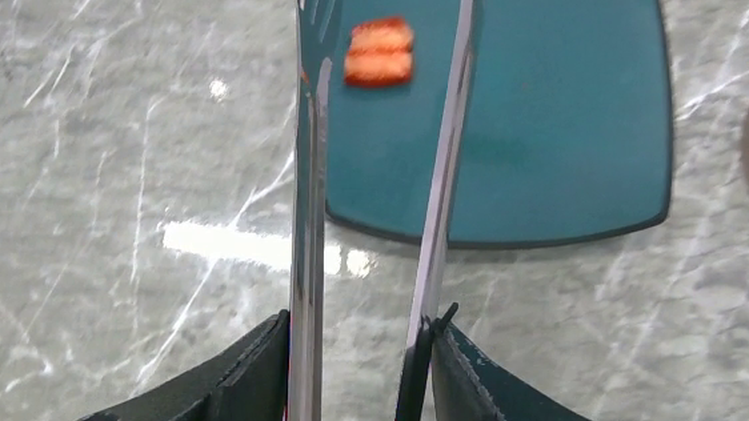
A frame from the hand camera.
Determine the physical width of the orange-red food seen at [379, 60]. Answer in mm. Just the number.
32
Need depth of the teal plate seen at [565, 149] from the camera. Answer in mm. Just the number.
262
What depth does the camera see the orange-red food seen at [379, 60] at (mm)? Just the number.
262
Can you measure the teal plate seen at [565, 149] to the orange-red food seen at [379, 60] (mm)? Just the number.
104
